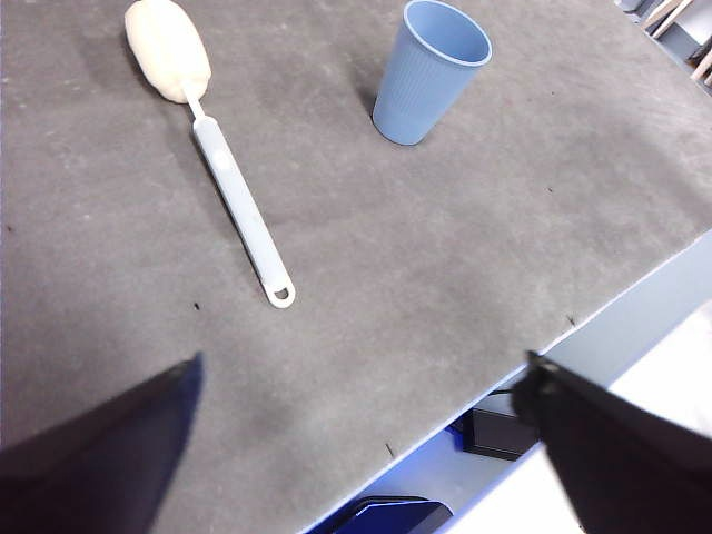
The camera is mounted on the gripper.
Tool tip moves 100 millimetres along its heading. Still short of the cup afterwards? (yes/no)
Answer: Yes
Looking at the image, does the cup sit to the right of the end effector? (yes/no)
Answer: Yes
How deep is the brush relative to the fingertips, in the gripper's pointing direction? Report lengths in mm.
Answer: 273 millimetres
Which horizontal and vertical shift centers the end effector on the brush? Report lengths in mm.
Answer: Left by 111 millimetres, up by 17 millimetres
